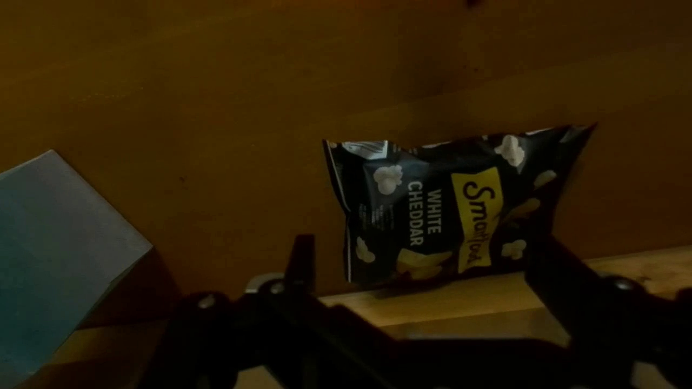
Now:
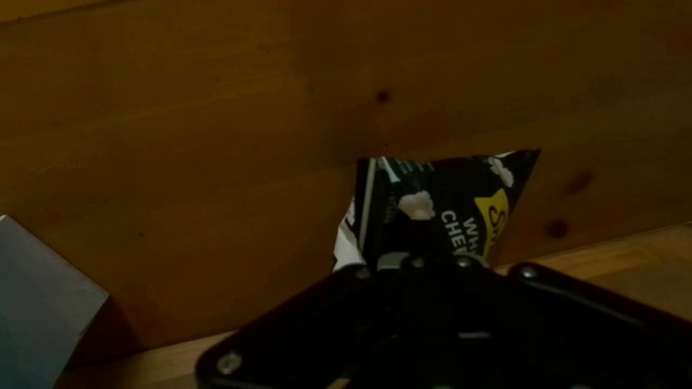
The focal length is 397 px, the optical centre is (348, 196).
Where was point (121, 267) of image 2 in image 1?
[163, 216]
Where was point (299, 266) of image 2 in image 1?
hidden
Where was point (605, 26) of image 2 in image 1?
out of view
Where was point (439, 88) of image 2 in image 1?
out of view
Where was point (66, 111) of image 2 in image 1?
[100, 29]
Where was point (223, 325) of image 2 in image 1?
hidden
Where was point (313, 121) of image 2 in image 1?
[377, 36]
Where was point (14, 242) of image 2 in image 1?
[56, 177]
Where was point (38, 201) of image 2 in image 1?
[80, 135]
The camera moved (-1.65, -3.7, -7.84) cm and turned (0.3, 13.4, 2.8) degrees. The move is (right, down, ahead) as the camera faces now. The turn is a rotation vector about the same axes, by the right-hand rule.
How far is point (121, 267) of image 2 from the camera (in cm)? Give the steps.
Same point in image 1: (163, 216)
Lens distortion: small
Without the rotation = (163, 216) rotated by (-0.3, -13.4, -2.8) degrees = (35, 234)
Parallax in x = 35 - 121 = -86 px
Pixels from centre = 35 - 348 = -313 px
Depth = (focal length × move right - pixels from centre × move ahead) / parallax = (397 × (-1.65) - (-313) × (-7.84)) / (-86) = (-655.05 - 2453.92) / (-86) = -3108.97 / (-86) = 36.2 cm
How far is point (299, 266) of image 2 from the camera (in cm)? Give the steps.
Same point in image 1: hidden, so can't triangulate
Depth by eye ≈ 38.1 cm
